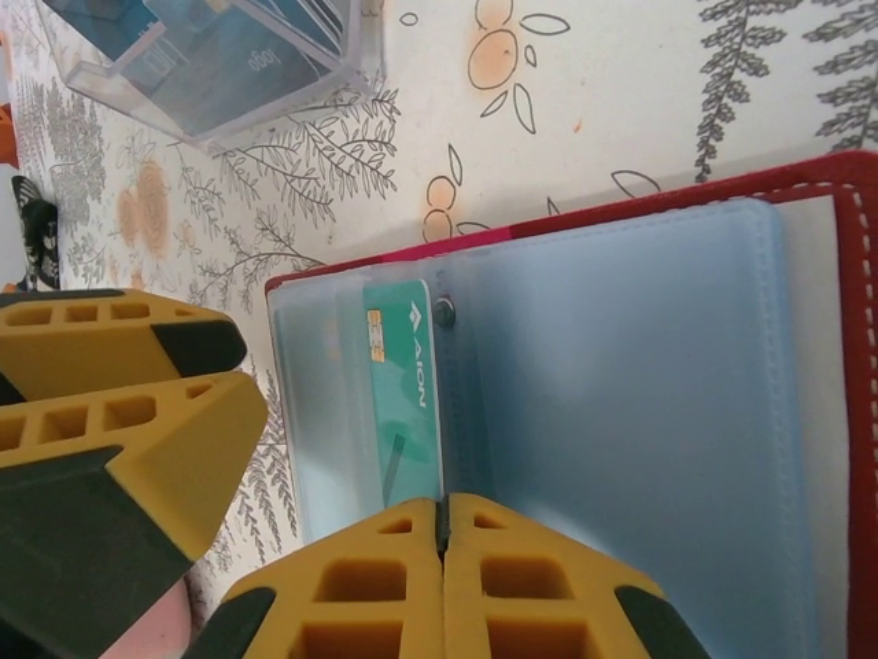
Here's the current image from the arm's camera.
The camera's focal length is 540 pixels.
is the card holder near 631,413 more right than the gripper fingers
(yes/no)
Yes.
If the end effector should aim straight at the thin rectangular teal credit card near 405,386, what in-plane move is needed? Reply in plain English.
Move 0.7 centimeters left and 1.7 centimeters up to align with the thin rectangular teal credit card near 405,386.
To aim the TCP right at the card holder near 631,413, is that up or down in the image? Reply in plain English.
Shift up, then it points at the card holder near 631,413.
How far am I from the small metal stud near 446,313, measured at the fingertips? Reply in plain English.
4.1 centimeters, roughly.
